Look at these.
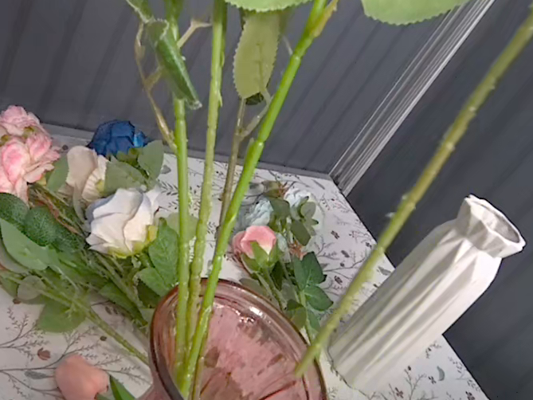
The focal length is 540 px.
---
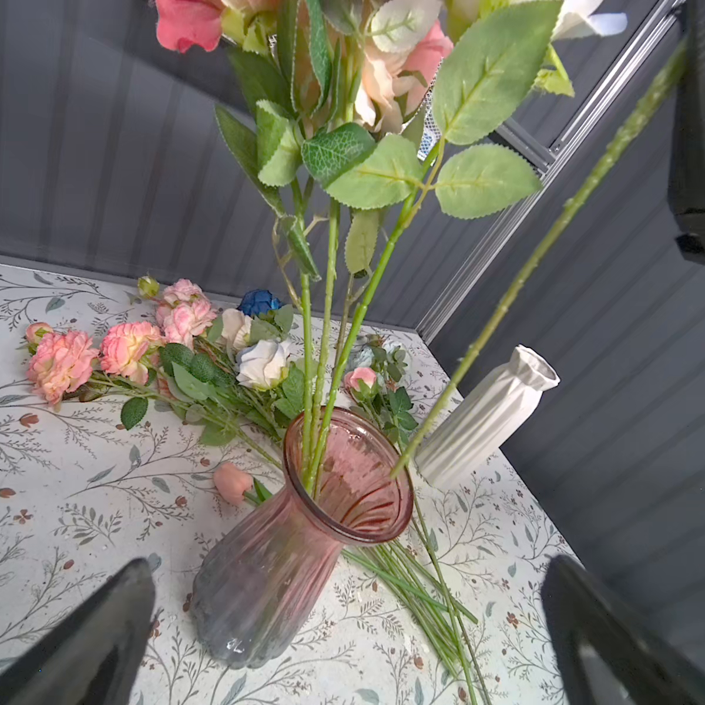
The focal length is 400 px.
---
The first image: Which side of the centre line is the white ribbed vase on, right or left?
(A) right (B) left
A
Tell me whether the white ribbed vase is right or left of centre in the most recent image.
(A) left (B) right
B
